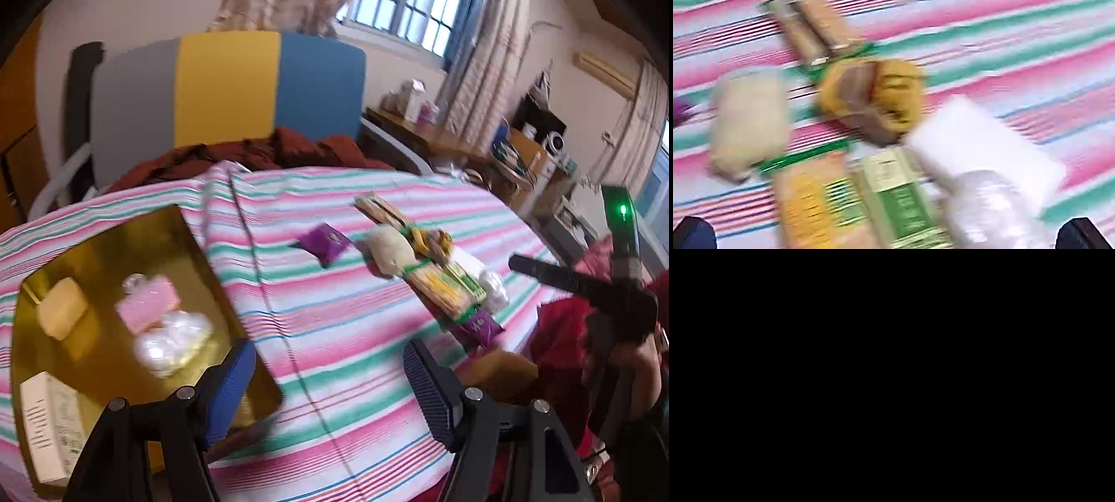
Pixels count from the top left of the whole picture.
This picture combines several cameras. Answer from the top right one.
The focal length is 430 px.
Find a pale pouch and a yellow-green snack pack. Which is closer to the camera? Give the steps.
Pale pouch: at (751, 124), depth: about 28.6 cm
Yellow-green snack pack: at (828, 229), depth: about 23.9 cm
Comparison: 23.9 < 28.6
Answer: yellow-green snack pack
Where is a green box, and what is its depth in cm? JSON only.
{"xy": [905, 212], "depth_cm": 24.2}
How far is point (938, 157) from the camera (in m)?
0.278
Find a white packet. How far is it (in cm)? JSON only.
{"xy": [985, 148], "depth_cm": 28.2}
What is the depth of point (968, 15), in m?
0.392
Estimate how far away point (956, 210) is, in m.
0.225
